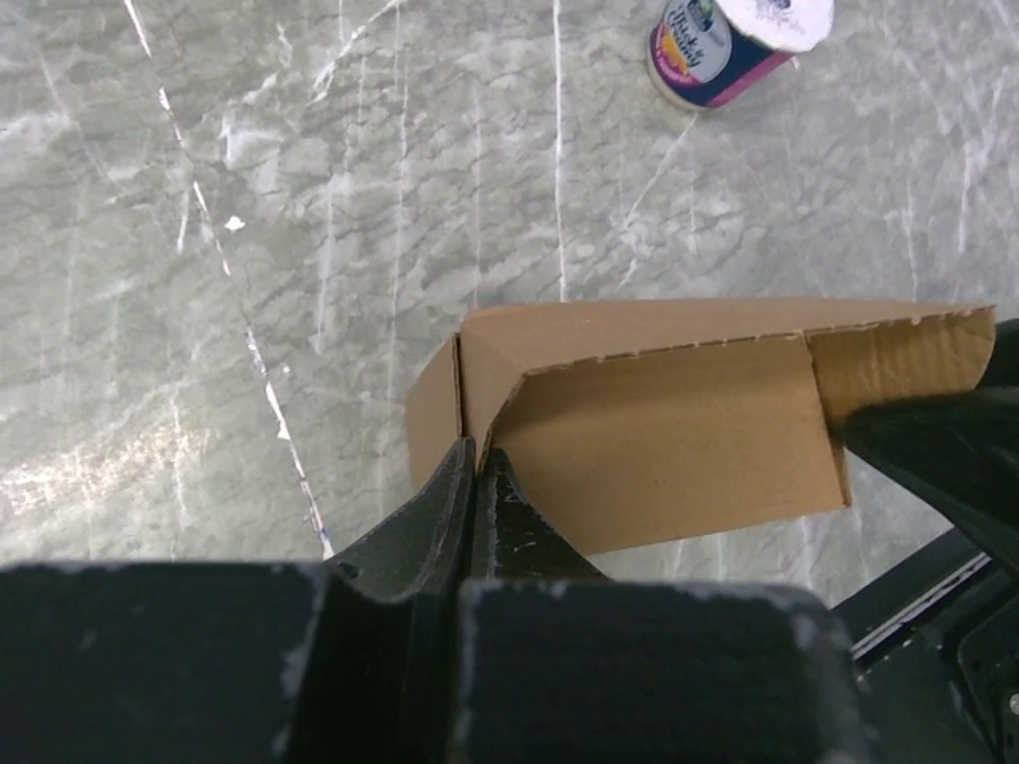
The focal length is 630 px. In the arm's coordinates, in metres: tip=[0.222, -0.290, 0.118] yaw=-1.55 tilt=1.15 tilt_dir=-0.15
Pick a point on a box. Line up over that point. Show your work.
Box: pixel (653, 420)
Going straight down, the gripper lands at: (397, 489)
Error right in the image ≈ 0.051 m
Error up in the image ≈ 0.014 m
Image right, in the arm's axes = (cos(yaw), sin(yaw)) = (cos(-1.55), sin(-1.55)) = (0.021, -1.000)
Image up, in the arm's axes = (-sin(yaw), cos(yaw)) = (1.000, 0.021)
Move = error right · image right + error up · image up = 0.051 · (0.021, -1.000) + 0.014 · (1.000, 0.021) = (0.015, -0.051) m
Goal = tip + move = (0.222, -0.290) + (0.015, -0.051) = (0.237, -0.341) m
Length of the move = √(0.015² + (-0.051)²) = 0.053 m
Lined up already (within 0.02 m)? 0.053 ≥ 0.02, so no
